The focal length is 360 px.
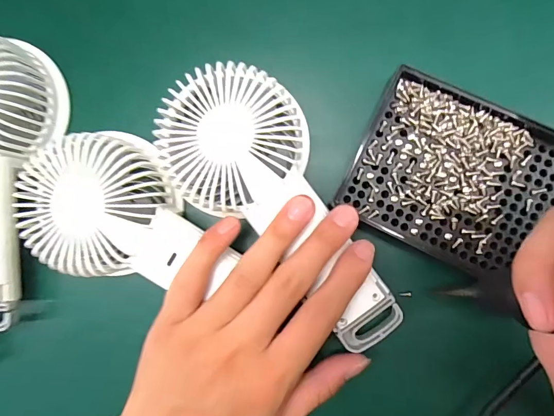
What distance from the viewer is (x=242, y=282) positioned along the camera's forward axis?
0.606 ft

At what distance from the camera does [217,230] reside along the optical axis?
19.6cm

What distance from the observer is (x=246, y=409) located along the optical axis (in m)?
0.17

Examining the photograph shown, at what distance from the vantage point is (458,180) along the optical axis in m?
0.20

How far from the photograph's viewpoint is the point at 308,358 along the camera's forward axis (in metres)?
0.18

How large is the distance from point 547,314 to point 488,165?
104 mm

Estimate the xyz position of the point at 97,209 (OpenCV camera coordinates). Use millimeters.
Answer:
(-97, 1, 195)

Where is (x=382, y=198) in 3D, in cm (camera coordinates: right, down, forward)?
(6.1, -0.6, 21.0)

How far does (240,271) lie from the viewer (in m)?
0.19

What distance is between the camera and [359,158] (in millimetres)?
211

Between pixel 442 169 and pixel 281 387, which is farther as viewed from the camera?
pixel 442 169

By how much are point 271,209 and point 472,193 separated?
11.4 centimetres

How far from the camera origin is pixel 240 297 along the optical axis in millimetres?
184

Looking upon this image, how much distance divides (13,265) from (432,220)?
25.3 cm

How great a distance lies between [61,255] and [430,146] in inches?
8.43

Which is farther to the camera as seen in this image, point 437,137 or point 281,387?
point 437,137

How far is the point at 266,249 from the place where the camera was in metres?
0.18

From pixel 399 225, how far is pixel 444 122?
0.06 meters

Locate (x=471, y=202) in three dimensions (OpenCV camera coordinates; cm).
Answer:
(11.0, -0.3, 20.4)

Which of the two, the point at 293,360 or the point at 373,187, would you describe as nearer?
the point at 293,360

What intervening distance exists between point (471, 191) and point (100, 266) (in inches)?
8.30
